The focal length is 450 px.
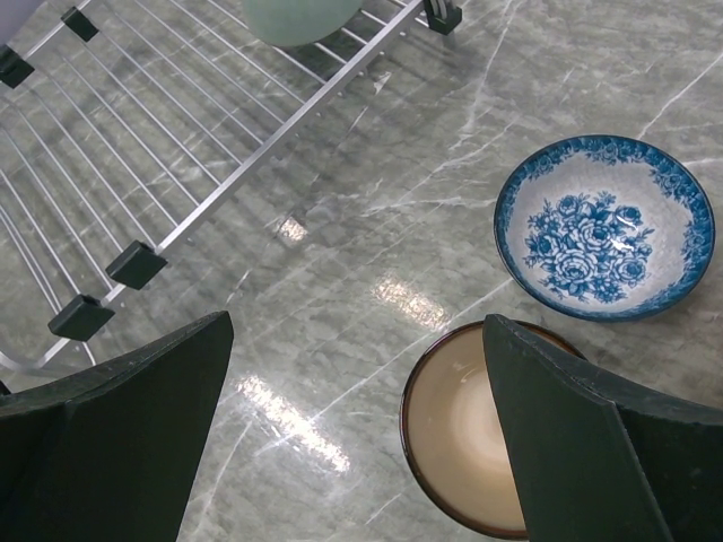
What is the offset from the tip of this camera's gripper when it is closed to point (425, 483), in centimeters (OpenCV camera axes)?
(3.5, 9.8, 8.9)

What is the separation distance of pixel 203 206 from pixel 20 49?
46.3cm

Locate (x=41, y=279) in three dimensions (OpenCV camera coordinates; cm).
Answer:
(-32.0, 1.0, 42.8)

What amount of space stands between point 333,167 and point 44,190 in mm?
315

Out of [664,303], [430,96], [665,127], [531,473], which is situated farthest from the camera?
[430,96]

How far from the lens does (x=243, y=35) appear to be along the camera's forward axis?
0.463 m

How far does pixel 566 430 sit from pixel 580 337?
0.233 m

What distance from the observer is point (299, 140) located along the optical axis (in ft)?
1.319

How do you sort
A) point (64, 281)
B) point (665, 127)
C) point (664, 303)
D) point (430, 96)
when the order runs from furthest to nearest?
point (64, 281), point (430, 96), point (665, 127), point (664, 303)

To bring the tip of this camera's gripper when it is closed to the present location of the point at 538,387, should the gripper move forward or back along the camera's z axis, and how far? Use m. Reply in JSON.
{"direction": "back", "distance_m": 0.049}

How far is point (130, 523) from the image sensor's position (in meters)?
0.090

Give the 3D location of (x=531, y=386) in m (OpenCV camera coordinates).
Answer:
(0.038, 0.028, 0.104)

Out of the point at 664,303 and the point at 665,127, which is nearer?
the point at 664,303

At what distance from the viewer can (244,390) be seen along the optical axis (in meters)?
0.342

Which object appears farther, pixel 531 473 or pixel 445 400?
pixel 445 400

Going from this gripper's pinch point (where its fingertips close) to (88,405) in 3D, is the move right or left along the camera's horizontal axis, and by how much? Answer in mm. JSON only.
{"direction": "left", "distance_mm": 44}

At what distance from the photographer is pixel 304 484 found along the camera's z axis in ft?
1.015

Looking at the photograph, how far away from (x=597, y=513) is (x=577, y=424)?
1.5 cm

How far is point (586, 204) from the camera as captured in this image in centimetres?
30.5

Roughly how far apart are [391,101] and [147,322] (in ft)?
0.943

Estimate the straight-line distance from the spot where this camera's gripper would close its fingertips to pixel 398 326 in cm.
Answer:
18.2

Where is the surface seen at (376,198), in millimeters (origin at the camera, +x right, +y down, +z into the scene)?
(6, -58, 365)

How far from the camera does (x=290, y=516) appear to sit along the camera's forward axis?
30.5cm

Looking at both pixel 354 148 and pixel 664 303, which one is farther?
pixel 354 148

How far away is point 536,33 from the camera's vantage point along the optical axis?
1.235 feet

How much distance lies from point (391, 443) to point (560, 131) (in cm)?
26.6

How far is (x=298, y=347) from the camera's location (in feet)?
1.122
